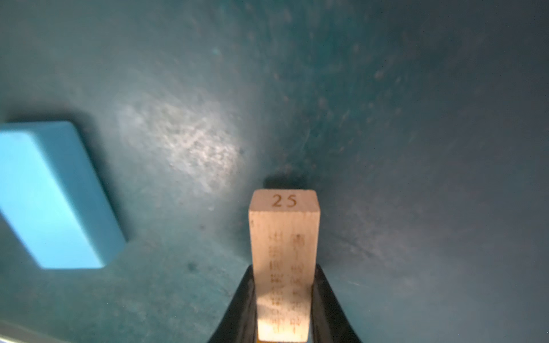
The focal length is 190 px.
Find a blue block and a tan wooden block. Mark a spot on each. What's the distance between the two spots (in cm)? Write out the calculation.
Blue block: at (56, 210), depth ~ 7.4 cm
Tan wooden block: at (284, 211), depth ~ 6.7 cm
Difference in the image plane ~ 8.8 cm
Depth difference = 7.4 - 6.7 = 0.7 cm
Distance = sqrt(difference in the image plane**2 + depth difference**2) = sqrt(8.8**2 + 0.7**2) = 8.8 cm
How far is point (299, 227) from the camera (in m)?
0.069
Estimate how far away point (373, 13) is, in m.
0.060
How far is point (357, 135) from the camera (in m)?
0.075
